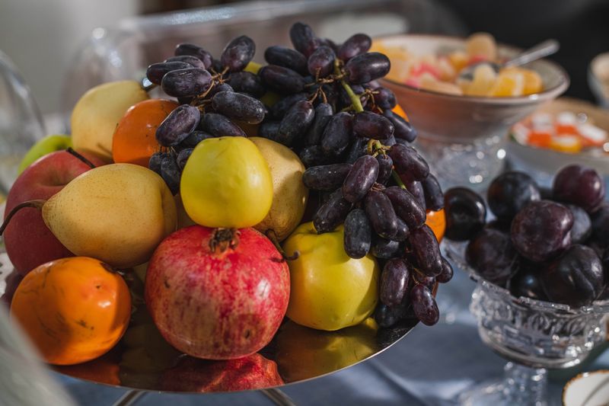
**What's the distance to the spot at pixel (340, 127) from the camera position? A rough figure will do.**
Its depth is about 58 cm.

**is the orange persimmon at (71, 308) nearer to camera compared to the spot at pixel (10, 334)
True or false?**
False.

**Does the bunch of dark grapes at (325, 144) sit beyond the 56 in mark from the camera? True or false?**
False.

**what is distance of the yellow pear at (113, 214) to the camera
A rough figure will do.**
55 cm from the camera.

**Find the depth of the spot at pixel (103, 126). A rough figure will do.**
64 cm or so.

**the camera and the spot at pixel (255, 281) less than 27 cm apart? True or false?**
False.

